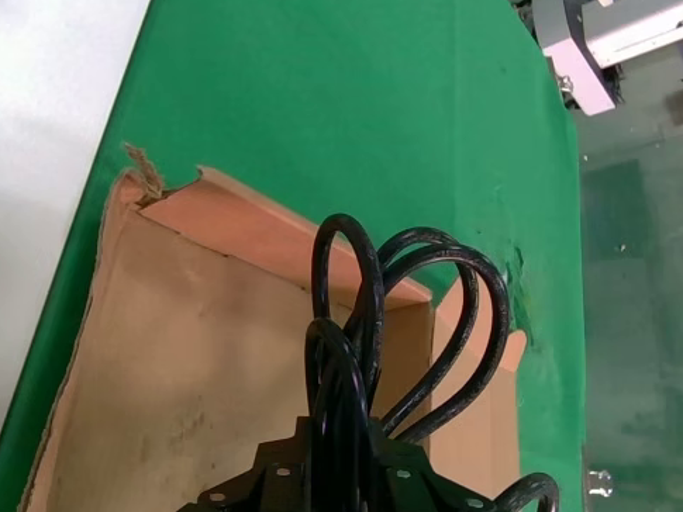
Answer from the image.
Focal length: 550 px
What's the as-the-crow-flies distance from pixel column 418, row 196 to the box floor at pixel column 178, row 380? In cm, please. A rough figure will do.
26 cm
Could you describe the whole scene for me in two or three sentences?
An open, worn brown box sits on a green surface, seen from above. Looping black cables and dark gripper parts fill the bottom middle of the view. There is a plain whitish area at the left and a grey-green area with some pale equipment at the right.
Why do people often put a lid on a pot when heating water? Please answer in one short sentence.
A lid traps heat and steam, so the water boils sooner.
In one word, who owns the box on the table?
Unknown
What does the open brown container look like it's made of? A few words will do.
Brown corrugated cardboard
